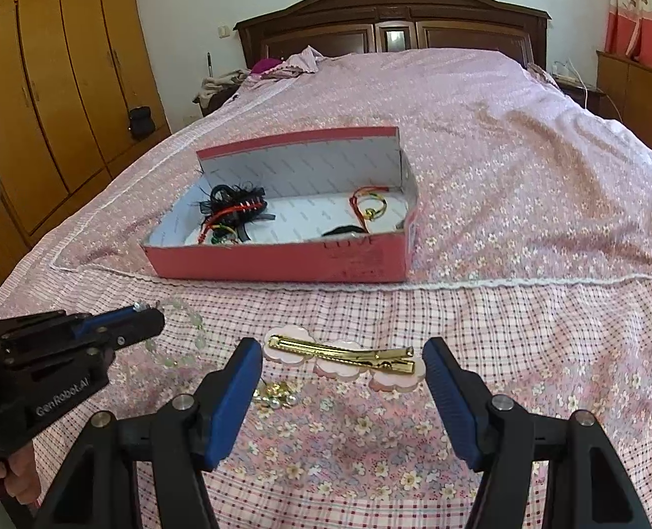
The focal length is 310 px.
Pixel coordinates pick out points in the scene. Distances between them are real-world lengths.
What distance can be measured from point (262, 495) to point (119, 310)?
0.143 m

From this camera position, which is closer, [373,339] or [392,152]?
[373,339]

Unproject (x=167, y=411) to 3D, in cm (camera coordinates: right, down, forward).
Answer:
(-4.4, 4.0, 6.9)

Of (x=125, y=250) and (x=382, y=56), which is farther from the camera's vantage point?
(x=382, y=56)

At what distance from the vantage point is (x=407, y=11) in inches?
52.96

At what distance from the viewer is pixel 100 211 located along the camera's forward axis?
20.12 inches

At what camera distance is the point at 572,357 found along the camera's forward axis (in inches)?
5.94

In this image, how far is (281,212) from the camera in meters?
0.371

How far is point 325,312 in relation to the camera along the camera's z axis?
243 mm

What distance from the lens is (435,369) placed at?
9.9 cm

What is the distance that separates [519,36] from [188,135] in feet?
6.397

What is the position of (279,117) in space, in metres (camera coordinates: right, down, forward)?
(-0.134, -0.413, 0.780)

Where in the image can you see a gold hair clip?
(341, 351)

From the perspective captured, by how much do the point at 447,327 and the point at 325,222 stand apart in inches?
7.03

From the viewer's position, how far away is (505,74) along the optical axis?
1.018 meters

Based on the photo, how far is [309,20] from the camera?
1.495m

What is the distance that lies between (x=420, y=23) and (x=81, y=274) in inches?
78.86

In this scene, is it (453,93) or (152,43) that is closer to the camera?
(453,93)
